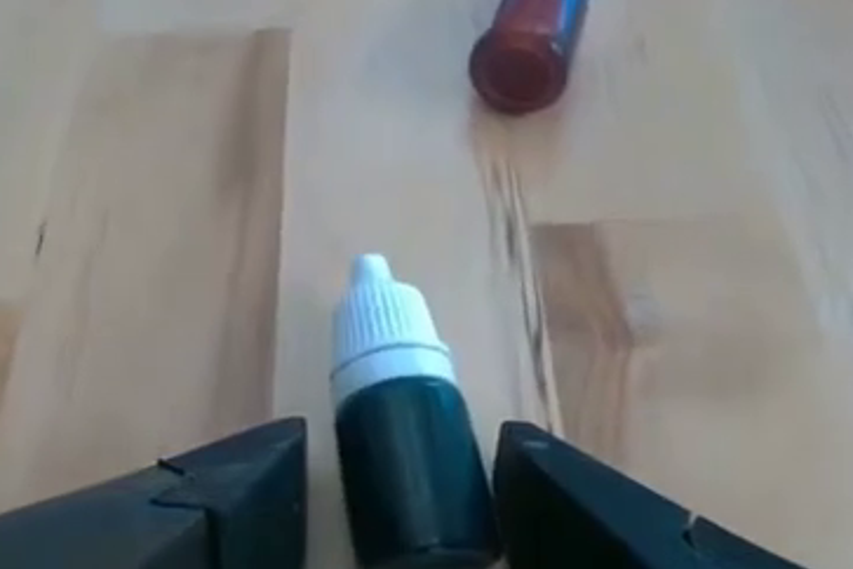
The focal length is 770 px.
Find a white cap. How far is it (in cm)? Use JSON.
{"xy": [388, 330], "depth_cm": 10.2}
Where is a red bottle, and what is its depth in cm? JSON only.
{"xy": [532, 27], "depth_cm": 12.8}
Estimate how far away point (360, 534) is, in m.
0.092
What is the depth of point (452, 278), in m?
0.119
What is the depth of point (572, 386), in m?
0.109
